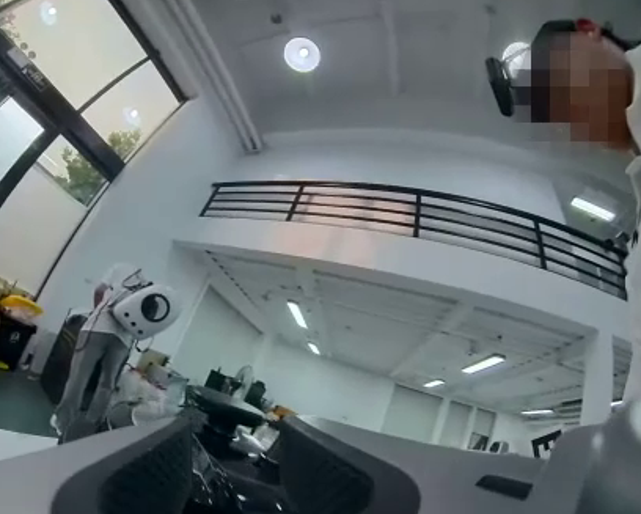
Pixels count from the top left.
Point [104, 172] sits 7 feet from the camera.
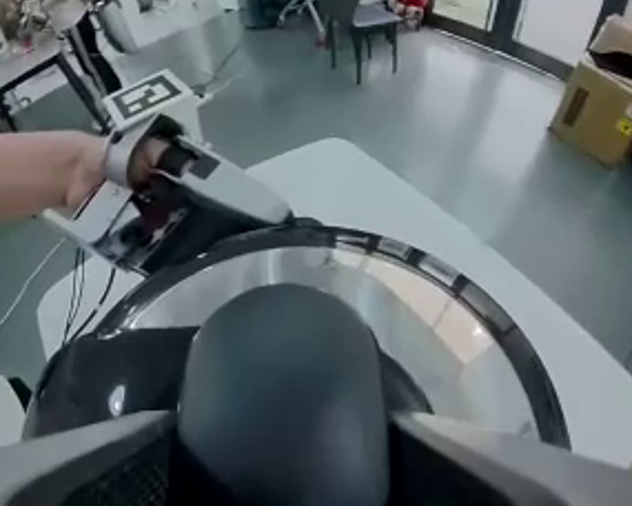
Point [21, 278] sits 5 feet from the camera.
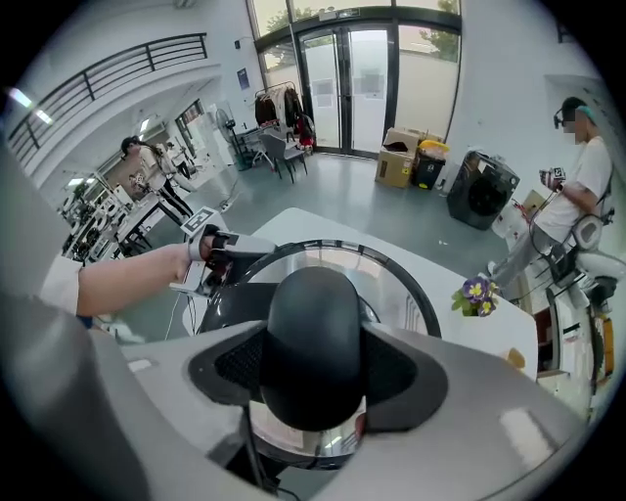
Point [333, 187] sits 7 feet from the camera.
